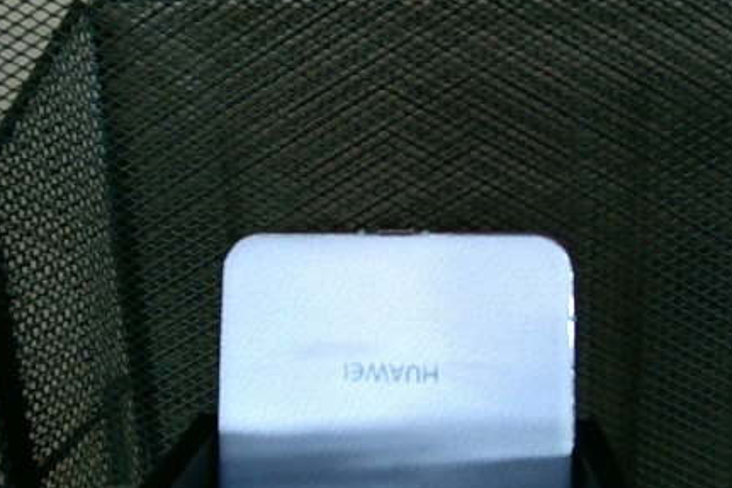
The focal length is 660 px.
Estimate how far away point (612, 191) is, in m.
0.223
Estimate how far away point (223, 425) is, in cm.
13.8
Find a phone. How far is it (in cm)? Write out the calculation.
Position in the image: (396, 415)
Edges: (219, 419), (573, 419)
Apparent span = 573 - 219 = 354 px
Real span ≈ 7.4 cm
Depth = focal length · real span / apparent span = 660 · 7.4 / 354 = 13.8 cm
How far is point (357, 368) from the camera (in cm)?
13.8
